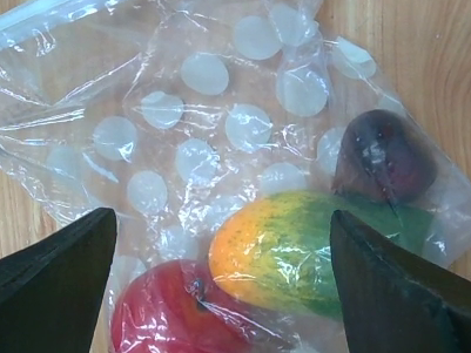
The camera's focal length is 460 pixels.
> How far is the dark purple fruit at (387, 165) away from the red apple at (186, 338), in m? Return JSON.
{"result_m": 0.130}
